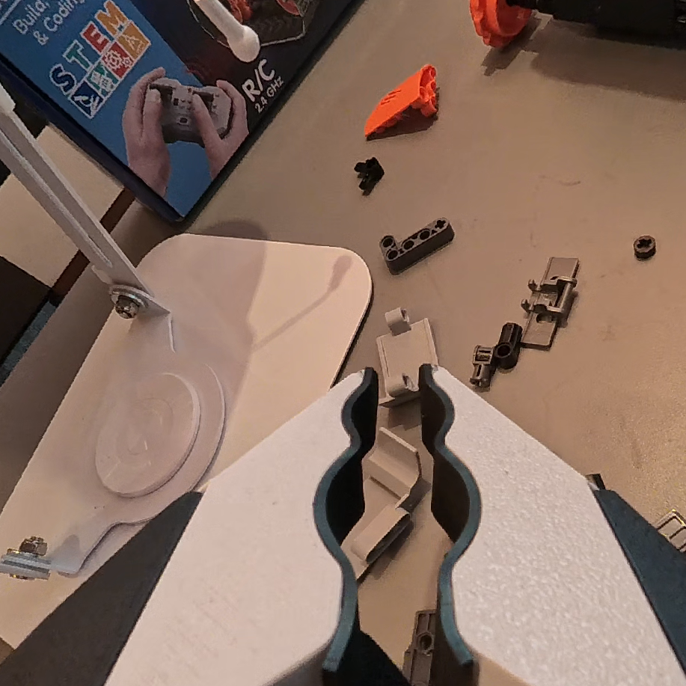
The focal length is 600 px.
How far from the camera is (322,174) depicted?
0.336m

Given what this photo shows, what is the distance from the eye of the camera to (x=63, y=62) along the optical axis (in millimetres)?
315

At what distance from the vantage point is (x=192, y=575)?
78 millimetres

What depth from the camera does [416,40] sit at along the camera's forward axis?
1.157 ft

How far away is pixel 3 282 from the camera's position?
1.495 ft

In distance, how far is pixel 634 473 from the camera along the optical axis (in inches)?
7.15
